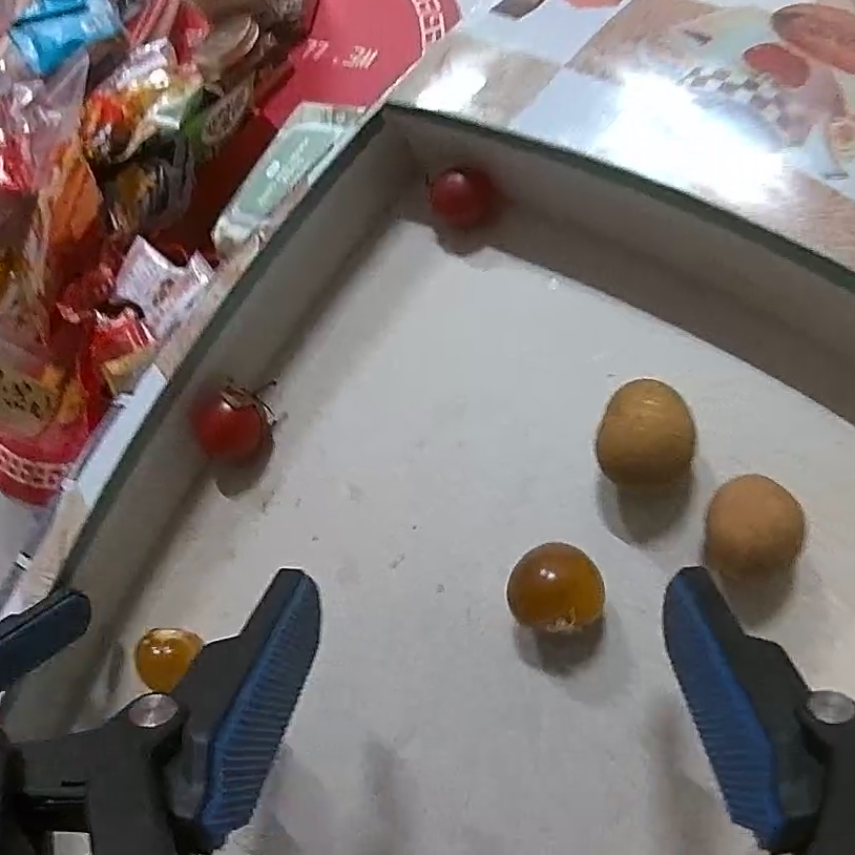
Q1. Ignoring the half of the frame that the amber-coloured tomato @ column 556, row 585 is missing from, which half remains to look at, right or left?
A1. Right.

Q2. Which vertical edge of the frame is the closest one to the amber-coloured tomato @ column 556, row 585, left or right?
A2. Right.

